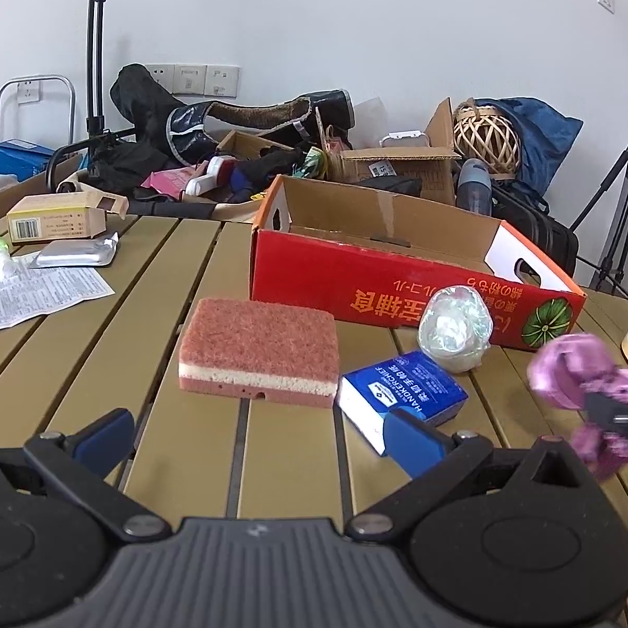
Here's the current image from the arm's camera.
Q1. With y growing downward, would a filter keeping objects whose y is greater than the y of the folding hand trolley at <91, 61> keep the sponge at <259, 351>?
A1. yes

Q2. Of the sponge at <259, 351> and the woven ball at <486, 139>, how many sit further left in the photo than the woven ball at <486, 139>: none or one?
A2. one

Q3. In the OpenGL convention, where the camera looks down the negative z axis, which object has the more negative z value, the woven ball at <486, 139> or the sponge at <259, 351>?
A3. the woven ball

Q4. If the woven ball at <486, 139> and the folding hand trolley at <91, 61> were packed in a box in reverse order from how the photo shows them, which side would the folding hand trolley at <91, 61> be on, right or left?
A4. right

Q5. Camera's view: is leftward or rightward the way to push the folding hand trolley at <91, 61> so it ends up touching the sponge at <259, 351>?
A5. rightward

